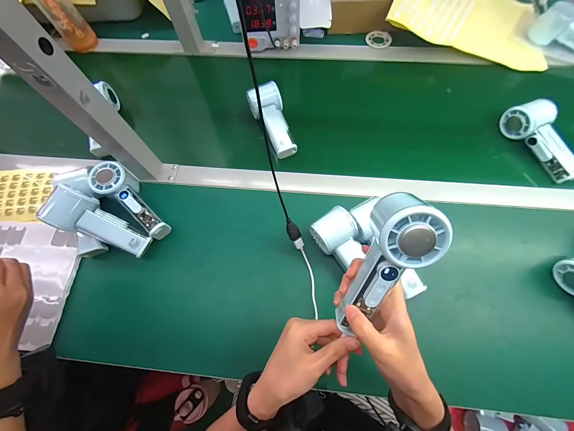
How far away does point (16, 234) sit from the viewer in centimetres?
45.0

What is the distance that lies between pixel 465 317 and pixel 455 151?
357 mm

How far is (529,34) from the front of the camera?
23.27 inches

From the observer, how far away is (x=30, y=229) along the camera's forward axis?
45.0 centimetres

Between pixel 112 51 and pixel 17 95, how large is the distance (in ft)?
2.569

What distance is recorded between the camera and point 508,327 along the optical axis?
37.6 centimetres

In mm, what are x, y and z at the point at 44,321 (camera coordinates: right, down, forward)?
(-374, 164, 395)

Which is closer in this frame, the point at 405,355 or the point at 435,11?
the point at 405,355

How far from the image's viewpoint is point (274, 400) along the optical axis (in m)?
0.258

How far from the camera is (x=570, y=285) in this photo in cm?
36.8

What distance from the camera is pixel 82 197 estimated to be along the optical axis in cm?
39.3

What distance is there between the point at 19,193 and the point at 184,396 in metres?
0.713

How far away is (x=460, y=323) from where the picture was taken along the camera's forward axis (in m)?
0.377

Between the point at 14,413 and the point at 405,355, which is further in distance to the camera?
the point at 14,413

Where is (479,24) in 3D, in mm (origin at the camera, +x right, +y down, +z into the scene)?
(428, -423, 567)

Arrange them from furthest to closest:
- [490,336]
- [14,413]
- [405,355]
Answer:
[490,336] > [14,413] > [405,355]

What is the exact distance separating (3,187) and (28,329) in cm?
28.1

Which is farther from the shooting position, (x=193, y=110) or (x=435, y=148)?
(x=193, y=110)

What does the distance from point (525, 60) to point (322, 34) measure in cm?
43.8

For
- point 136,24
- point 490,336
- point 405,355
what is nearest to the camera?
point 405,355

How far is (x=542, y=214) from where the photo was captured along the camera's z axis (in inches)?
16.74

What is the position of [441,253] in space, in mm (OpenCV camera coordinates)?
(131, 32, 217)

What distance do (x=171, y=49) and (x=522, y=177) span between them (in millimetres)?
826
